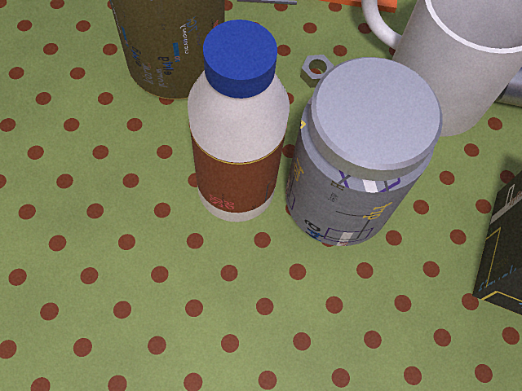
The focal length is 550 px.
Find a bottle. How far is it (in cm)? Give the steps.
Location: (237, 120)
Endpoints: (189, 120), (287, 120)
Apparent size = 287 − 189 = 98 px
Real size ≈ 4.5 cm
Depth = focal length × real size / apparent size = 550 × 4.5 / 98 = 25.3 cm
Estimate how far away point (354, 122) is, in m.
0.245
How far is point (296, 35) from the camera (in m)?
0.394
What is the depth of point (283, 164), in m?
0.352
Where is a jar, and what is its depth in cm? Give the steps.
Location: (360, 148)
Endpoints: (299, 128), (419, 176)
Apparent size = √((419 − 299)² + (176 − 128)²) = 129 px
Real size ≈ 6.1 cm
Depth = focal length × real size / apparent size = 550 × 6.1 / 129 = 26.0 cm
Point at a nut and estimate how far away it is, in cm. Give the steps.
Location: (315, 63)
Endpoints: (303, 80), (324, 56)
Apparent size = √((324 − 303)² + (80 − 56)²) = 32 px
Real size ≈ 2.1 cm
Depth = focal length × real size / apparent size = 550 × 2.1 / 32 = 36.1 cm
